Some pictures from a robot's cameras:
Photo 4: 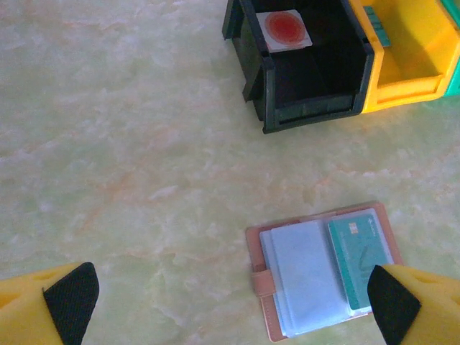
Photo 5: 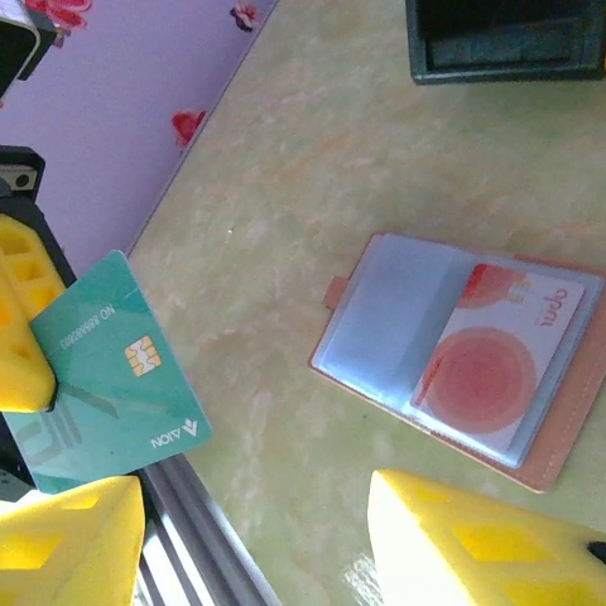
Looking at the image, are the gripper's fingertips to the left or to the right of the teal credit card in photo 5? right
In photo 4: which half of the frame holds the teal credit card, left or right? right
